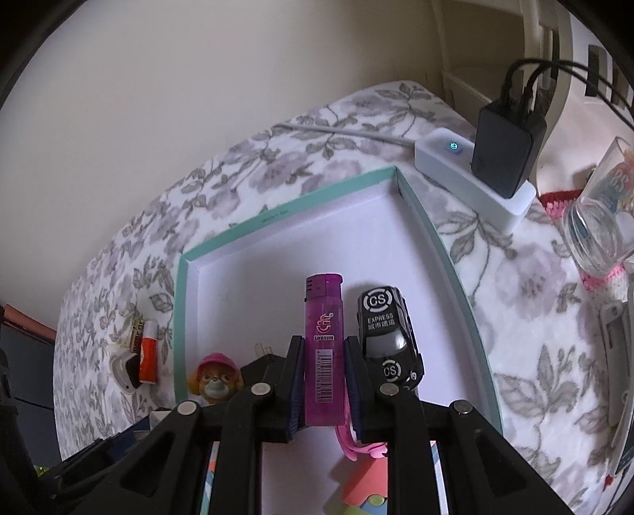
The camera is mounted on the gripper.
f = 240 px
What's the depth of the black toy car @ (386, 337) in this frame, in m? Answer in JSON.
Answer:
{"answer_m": 0.122}
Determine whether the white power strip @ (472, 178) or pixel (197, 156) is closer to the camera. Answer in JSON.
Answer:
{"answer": "white power strip @ (472, 178)"}
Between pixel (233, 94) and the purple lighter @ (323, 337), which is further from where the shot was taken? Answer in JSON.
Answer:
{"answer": "pixel (233, 94)"}
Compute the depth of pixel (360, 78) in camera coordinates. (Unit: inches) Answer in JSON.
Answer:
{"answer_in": 11.5}
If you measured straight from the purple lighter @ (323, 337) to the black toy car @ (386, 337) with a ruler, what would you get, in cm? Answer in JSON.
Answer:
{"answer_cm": 3.3}
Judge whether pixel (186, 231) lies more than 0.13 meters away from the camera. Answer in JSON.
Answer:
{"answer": true}
